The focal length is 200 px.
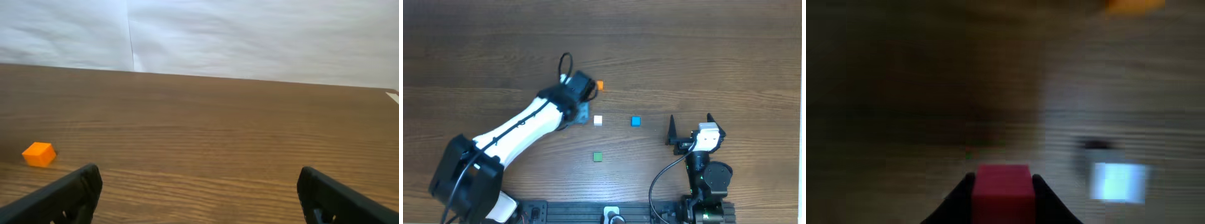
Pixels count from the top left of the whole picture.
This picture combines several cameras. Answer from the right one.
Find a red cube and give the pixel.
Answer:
(1002,194)

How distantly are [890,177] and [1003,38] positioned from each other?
0.134 meters

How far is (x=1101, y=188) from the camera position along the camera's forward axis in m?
0.124

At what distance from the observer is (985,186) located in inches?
3.30

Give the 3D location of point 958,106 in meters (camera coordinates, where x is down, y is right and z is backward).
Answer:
(-0.004, -0.031, -0.146)

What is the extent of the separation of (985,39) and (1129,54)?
0.332ft

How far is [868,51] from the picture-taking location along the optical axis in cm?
13.9

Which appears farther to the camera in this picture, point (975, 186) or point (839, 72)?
point (839, 72)

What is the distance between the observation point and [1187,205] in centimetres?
16.0

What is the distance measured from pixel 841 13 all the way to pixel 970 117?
11.2cm

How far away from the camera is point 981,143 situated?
15.0 centimetres

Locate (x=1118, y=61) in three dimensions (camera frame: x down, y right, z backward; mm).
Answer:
(-36, 83, -141)

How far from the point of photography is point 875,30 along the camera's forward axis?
0.450 feet

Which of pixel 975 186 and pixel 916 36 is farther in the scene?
pixel 916 36

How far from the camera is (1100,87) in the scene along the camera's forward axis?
0.144 meters

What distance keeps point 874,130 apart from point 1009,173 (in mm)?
112

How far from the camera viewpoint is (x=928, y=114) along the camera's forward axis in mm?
146
